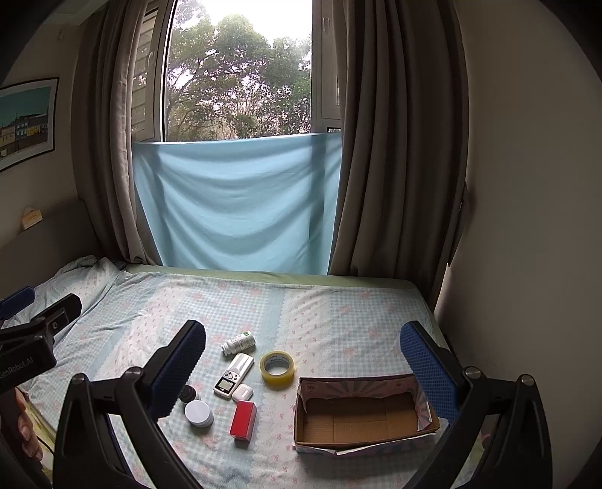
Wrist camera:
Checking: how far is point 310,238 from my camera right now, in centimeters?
approximately 123.2 cm
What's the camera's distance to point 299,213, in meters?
approximately 1.167 m
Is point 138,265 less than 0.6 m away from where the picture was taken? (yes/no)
no
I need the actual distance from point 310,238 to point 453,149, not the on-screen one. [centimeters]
approximately 84.2 cm
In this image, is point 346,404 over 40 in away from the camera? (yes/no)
no
